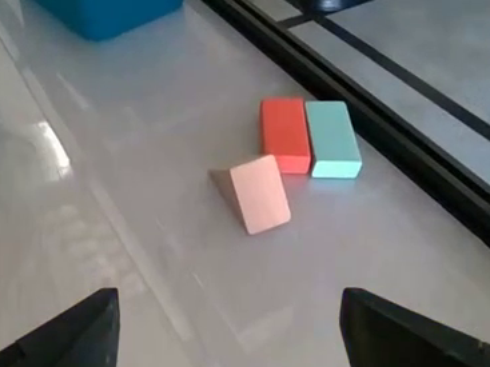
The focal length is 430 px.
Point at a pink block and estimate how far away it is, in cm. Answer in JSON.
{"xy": [262, 196], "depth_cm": 25.7}
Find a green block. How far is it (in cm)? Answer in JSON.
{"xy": [333, 138], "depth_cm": 28.3}
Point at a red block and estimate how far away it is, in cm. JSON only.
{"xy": [283, 134], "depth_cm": 28.7}
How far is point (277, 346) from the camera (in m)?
0.218
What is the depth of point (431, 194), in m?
0.269
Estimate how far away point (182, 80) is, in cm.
35.1
